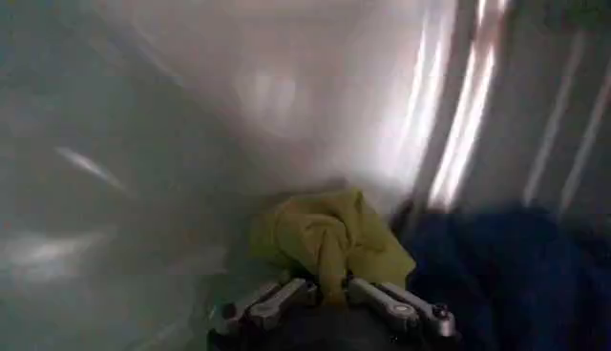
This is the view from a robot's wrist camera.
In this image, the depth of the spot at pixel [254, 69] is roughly 0.16 meters.
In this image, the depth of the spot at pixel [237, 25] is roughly 0.15 meters.
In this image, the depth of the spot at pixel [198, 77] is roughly 0.16 meters.
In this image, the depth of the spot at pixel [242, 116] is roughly 0.17 meters.
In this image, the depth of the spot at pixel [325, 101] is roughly 0.19 meters.
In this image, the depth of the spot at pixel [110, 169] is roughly 0.15 meters.
